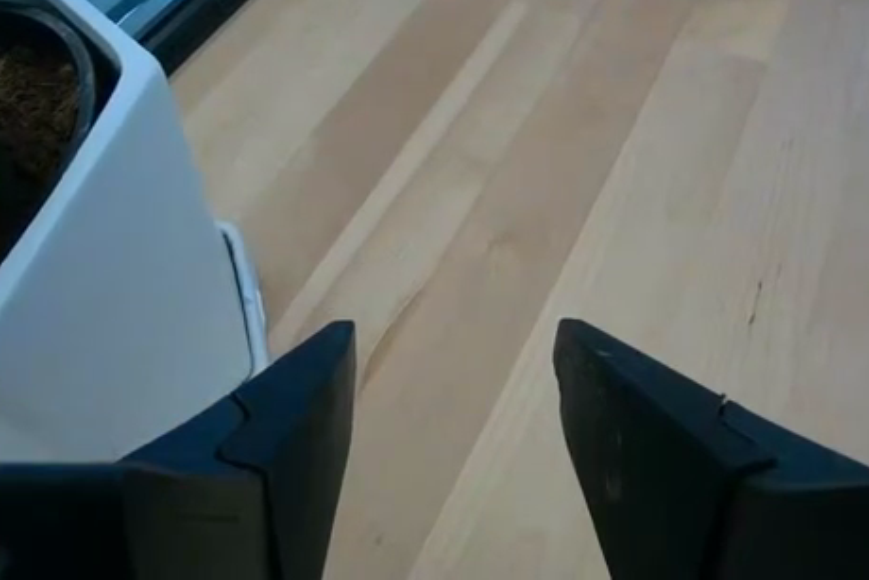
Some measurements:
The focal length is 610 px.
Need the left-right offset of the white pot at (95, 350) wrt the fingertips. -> 0.080 meters to the left
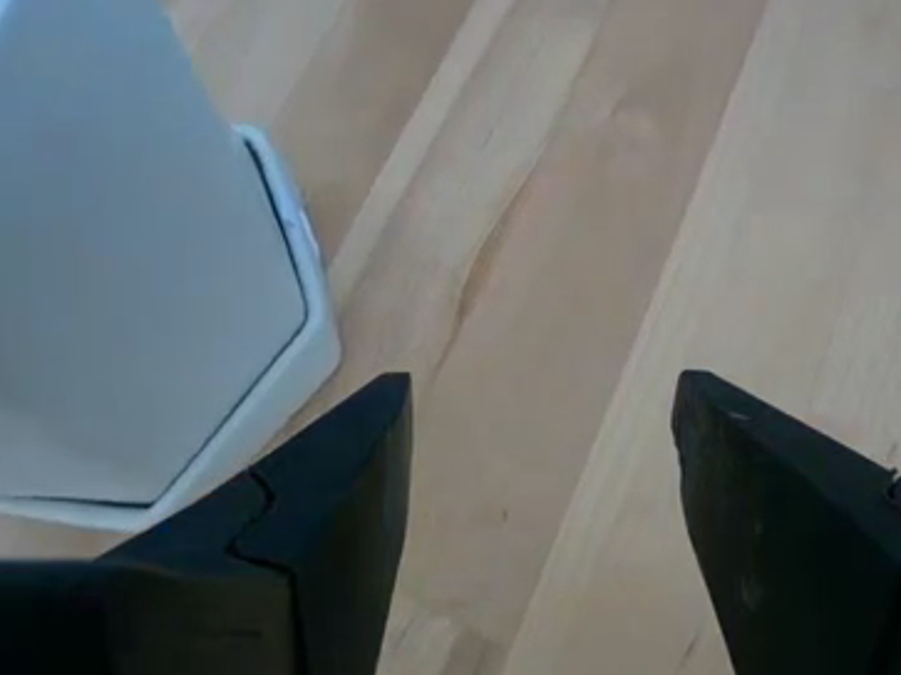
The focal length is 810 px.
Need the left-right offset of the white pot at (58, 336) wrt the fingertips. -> 0.080 meters to the left
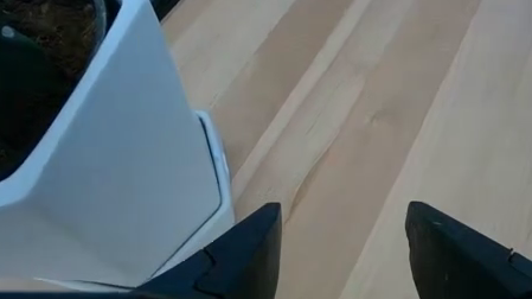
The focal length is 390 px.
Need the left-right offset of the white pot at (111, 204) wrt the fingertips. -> 0.081 meters to the left
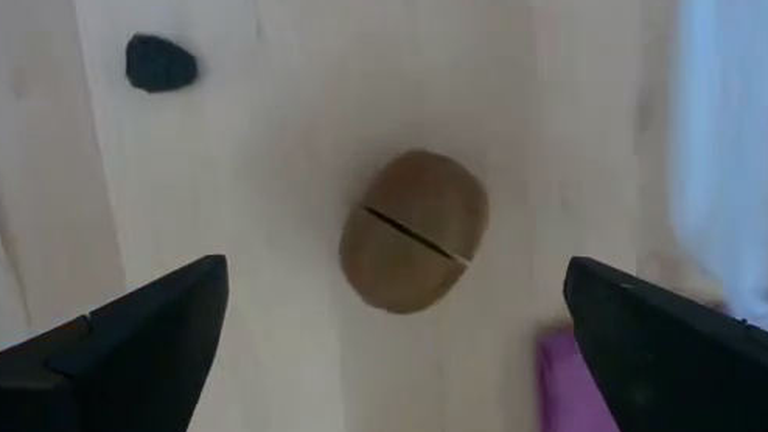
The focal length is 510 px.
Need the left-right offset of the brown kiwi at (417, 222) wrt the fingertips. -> 0.012 meters to the right
